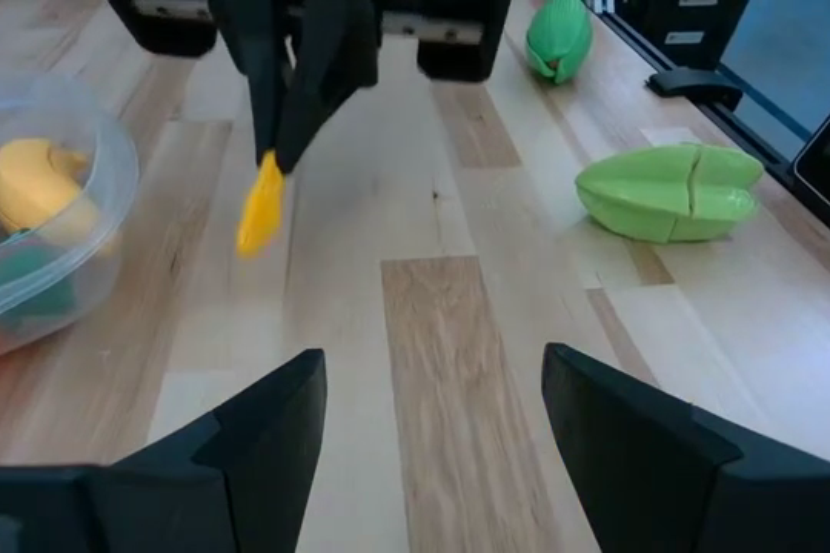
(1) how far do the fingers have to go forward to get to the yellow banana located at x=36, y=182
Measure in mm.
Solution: 127 mm
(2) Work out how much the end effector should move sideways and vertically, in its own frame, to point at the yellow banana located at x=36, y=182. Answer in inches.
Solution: Left 6.6 in, then up 0.9 in
